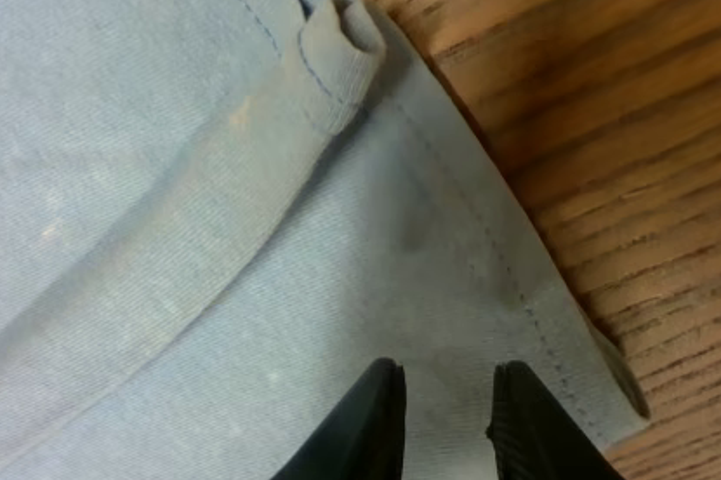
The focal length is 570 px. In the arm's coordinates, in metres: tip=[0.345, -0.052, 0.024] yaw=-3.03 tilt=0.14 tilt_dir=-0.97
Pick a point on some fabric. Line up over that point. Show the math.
Fabric: pixel (211, 218)
Where the gripper would land: (456, 302)
Offset right in the picture ≈ -0.052 m
Offset up in the picture ≈ 0.019 m
Picture right, in the arm's axes = (cos(yaw), sin(yaw)) = (cos(-3.03), sin(-3.03)) = (-0.994, -0.111)
Picture up, in the arm's axes = (-sin(yaw), cos(yaw)) = (0.111, -0.994)
Move = offset right × picture right + offset up × picture up = -0.052 × (-0.994, -0.111) + 0.019 × (0.111, -0.994) = (0.054, -0.013) m
Target = tip + move = (0.345, -0.052) + (0.054, -0.013) = (0.399, -0.065) m
Length of the move = √(0.054² + (-0.013)²) = 0.056 m
Lined up before the move (within 0.02 m)? 0.056 ≥ 0.02, so no
